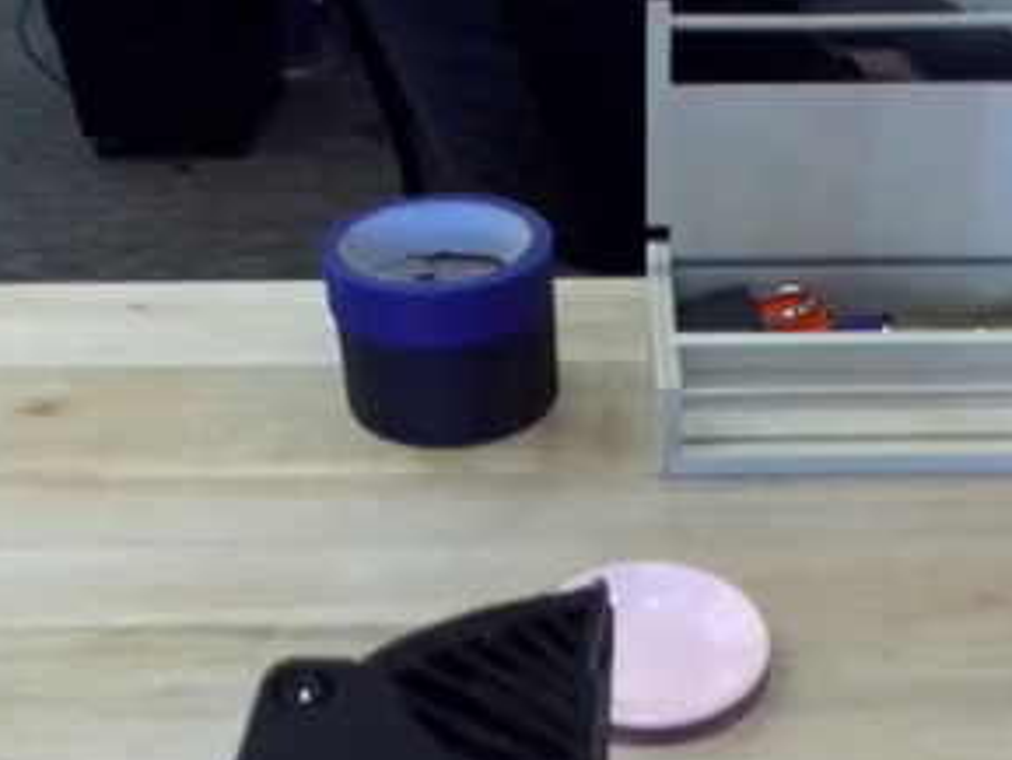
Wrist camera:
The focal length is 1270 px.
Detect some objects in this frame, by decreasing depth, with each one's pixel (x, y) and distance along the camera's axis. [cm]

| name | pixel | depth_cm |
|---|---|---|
| blue tape roll | [414, 271] | 53.6 |
| pink plate | [691, 649] | 42.6 |

